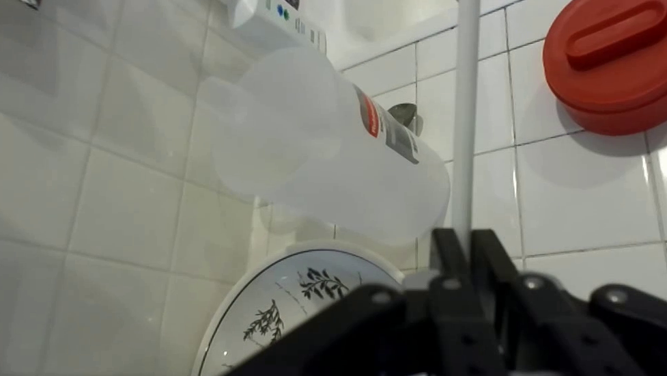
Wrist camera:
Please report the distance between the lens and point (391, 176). The camera depth at point (391, 176) is 44.0cm.
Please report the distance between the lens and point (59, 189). The camera depth at point (59, 189) is 51.3cm.
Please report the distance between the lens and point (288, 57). The camera depth at point (288, 57) is 42.6cm.
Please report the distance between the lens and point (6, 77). The camera depth at point (6, 77) is 49.8cm.
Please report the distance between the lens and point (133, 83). The camera depth at point (133, 83) is 60.3cm.
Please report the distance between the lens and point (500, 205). The camera depth at point (500, 205) is 48.4cm.
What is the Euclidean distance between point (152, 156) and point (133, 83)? The distance separating point (152, 156) and point (133, 83) is roughly 8.6cm.
